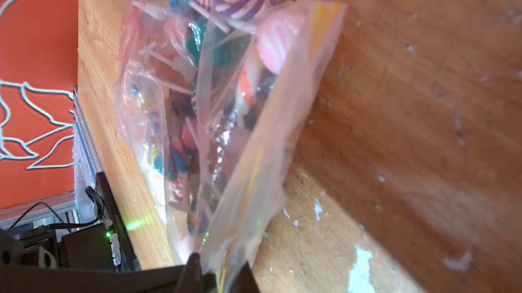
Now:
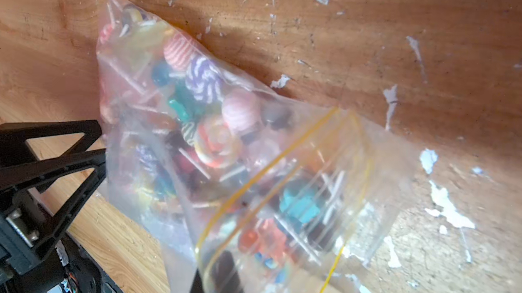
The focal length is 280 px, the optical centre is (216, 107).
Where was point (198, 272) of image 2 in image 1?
moved
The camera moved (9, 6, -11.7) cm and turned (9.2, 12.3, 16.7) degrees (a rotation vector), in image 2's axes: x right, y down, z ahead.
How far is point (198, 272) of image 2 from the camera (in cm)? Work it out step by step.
Match in image 1: it moved, so can't triangulate
Estimated depth ≈ 8.2 cm
